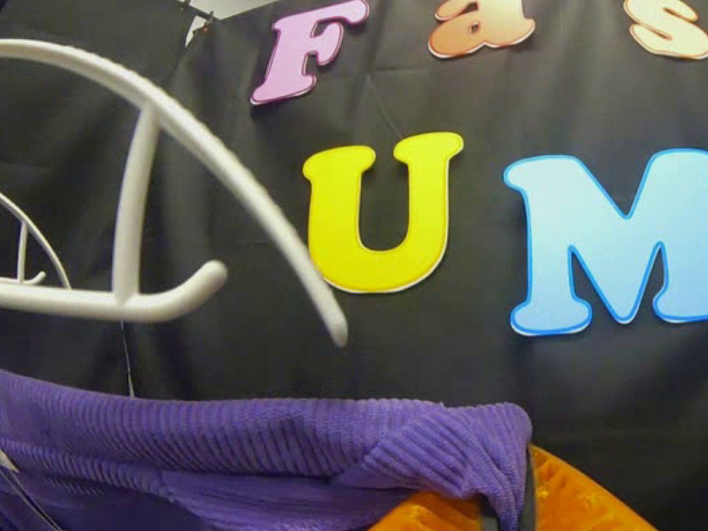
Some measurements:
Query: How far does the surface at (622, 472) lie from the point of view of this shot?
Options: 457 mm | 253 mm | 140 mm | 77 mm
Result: 457 mm
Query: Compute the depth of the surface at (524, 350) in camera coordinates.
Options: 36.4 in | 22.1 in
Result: 22.1 in
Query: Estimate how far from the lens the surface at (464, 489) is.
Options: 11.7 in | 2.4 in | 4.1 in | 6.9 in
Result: 4.1 in
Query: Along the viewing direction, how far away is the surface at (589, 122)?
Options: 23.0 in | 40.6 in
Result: 23.0 in
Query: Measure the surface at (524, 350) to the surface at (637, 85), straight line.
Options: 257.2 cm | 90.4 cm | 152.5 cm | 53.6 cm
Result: 53.6 cm
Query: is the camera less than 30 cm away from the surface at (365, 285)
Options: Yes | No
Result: No
